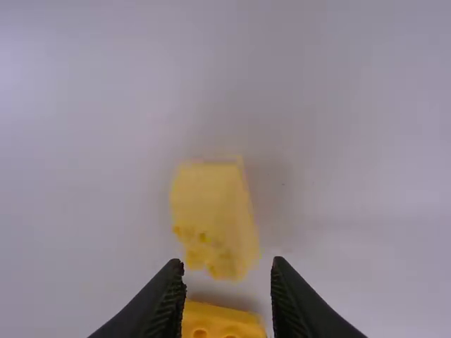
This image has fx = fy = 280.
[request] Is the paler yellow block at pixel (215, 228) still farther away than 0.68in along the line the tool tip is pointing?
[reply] Yes.
